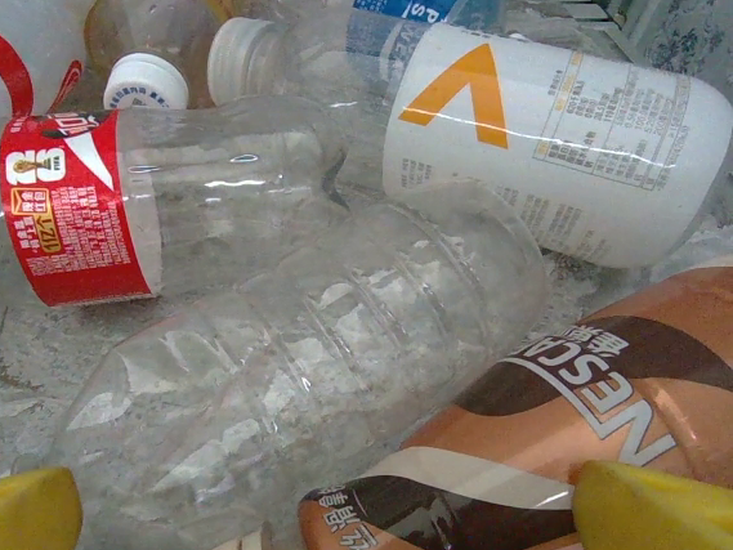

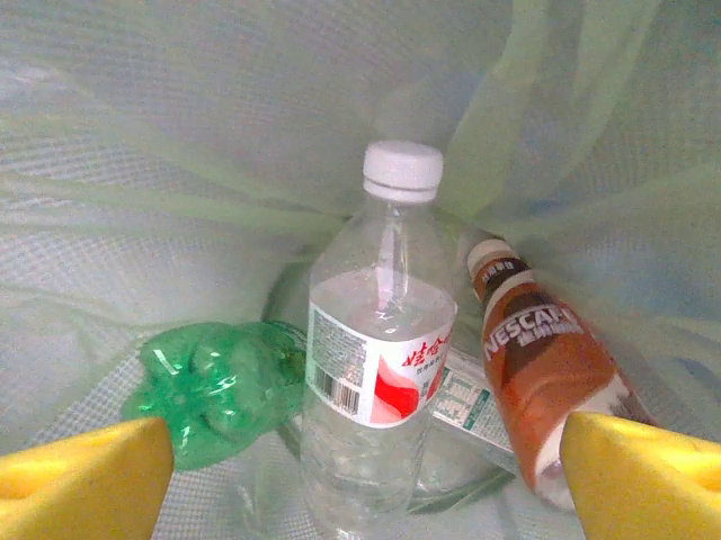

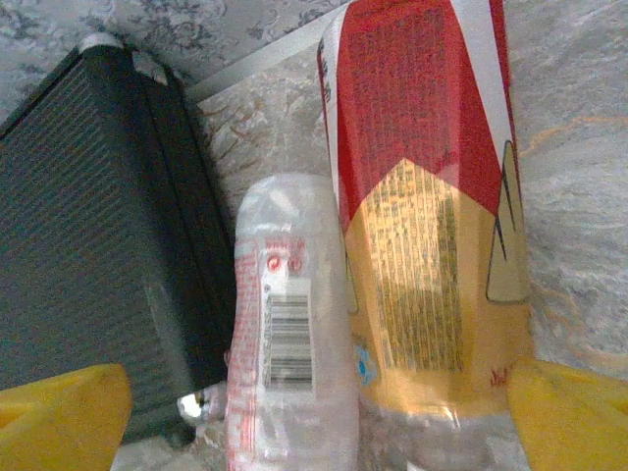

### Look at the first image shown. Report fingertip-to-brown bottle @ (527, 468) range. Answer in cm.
3.9

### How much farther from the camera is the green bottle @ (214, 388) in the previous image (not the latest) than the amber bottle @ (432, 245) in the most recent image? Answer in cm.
6.4

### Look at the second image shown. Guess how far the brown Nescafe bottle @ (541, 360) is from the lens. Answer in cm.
19.3

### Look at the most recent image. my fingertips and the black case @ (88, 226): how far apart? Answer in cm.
16.3

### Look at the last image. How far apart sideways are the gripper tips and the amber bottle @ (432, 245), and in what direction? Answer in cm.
right: 3.5

